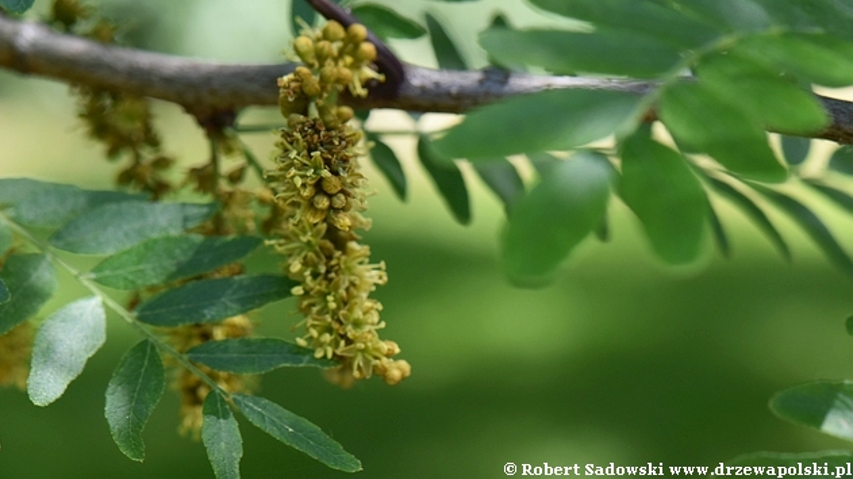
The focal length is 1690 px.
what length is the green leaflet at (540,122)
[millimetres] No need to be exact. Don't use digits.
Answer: Twenty-three millimetres.
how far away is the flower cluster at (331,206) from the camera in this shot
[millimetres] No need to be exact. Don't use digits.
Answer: Two hundred thirty-nine millimetres.
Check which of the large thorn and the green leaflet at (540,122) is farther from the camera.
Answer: The large thorn.
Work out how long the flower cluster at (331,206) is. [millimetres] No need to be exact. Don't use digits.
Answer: Fifty-one millimetres.
